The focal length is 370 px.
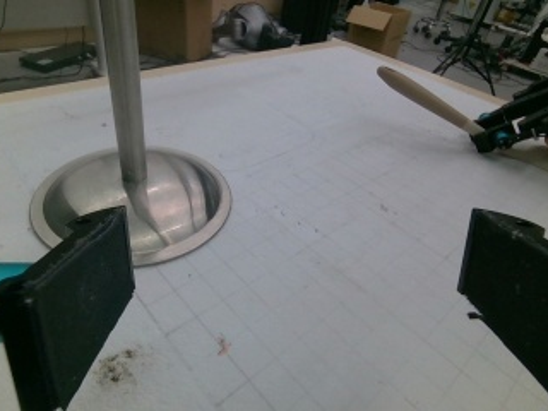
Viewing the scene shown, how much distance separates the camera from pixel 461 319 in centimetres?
24.5

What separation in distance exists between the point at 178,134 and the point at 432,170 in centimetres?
26.4

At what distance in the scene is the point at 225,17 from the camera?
2.389 meters

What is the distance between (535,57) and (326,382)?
3.601 metres

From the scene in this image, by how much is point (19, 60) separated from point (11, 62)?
4.5cm

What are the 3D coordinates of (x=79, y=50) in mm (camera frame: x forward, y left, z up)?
(2020, 1087, 866)

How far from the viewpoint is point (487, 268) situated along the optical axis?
3.40 inches

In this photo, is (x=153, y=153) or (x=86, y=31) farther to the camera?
(x=86, y=31)

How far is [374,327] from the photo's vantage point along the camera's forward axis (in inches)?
9.05

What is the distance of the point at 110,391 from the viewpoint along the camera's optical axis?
178 mm

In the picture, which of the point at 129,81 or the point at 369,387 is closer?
the point at 369,387

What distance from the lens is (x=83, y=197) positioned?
0.275m

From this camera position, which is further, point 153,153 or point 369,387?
point 153,153

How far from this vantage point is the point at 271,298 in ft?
0.772

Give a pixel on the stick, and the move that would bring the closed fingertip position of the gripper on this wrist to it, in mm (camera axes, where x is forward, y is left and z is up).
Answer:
(422,96), offset (313, -162, 131)

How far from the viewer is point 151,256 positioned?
24.4 cm

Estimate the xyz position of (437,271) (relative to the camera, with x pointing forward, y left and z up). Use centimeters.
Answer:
(27.7, -12.0, -4.8)

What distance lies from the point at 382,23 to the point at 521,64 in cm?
132.3
